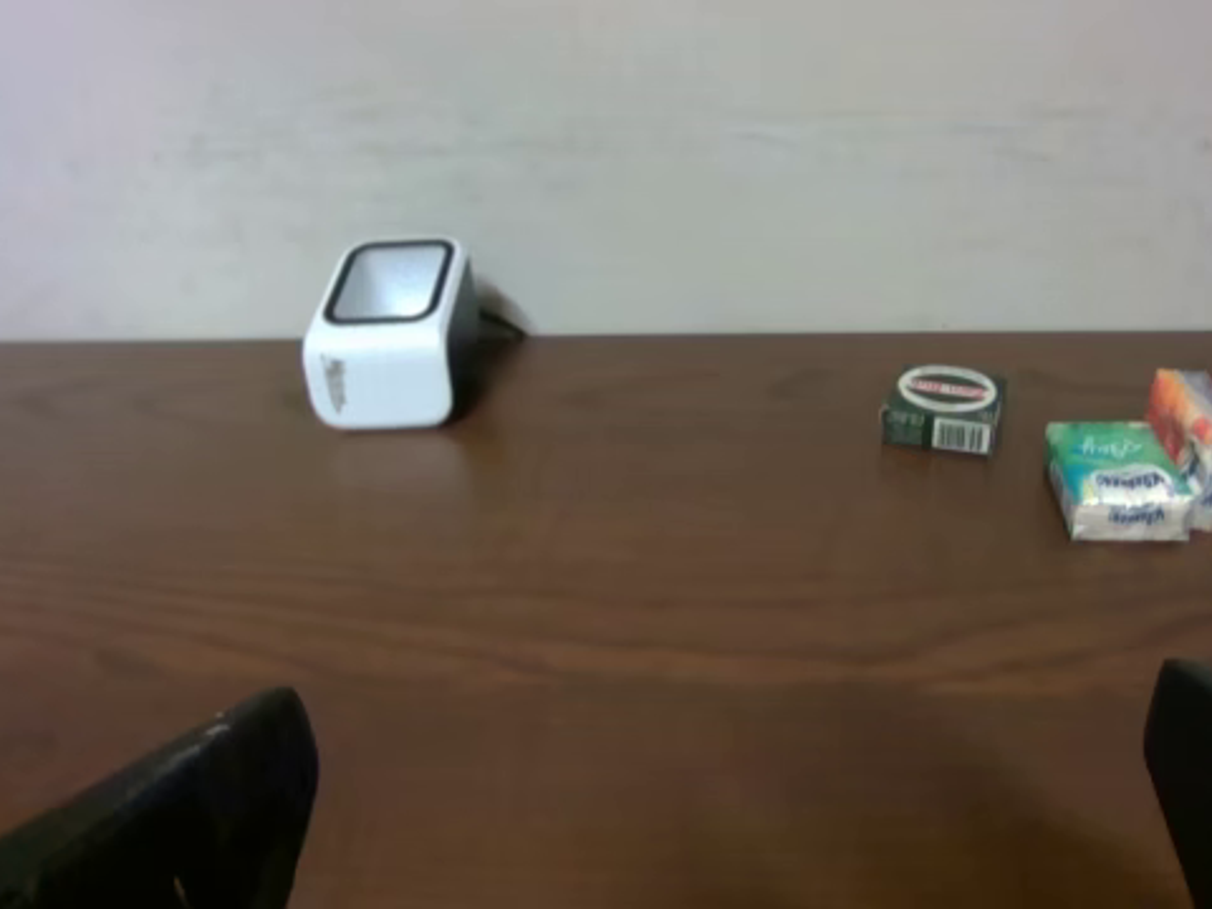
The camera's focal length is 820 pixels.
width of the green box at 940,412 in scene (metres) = 0.060
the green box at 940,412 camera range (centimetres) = 45.4
